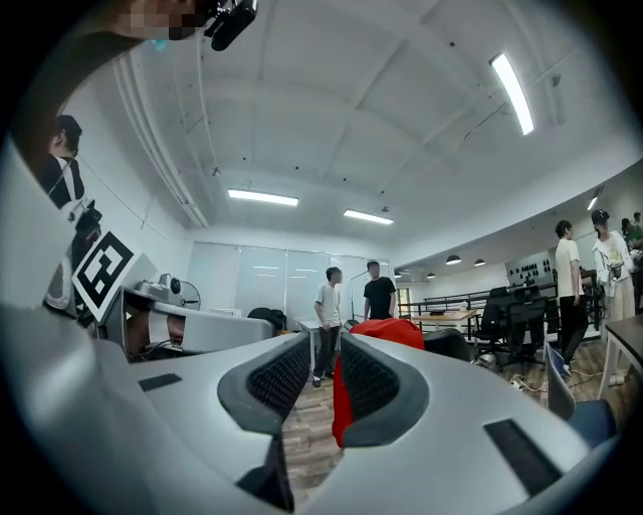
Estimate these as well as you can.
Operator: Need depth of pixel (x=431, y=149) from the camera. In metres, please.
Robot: 2.25 m.
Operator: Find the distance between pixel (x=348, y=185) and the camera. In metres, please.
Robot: 3.36 m.
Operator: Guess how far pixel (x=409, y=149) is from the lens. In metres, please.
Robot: 2.35 m.
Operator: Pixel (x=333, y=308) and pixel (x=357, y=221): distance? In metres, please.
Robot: 2.74 m.
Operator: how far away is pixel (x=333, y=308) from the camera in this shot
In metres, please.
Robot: 2.32 m.
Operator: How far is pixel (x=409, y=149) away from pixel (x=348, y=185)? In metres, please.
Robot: 1.54 m.
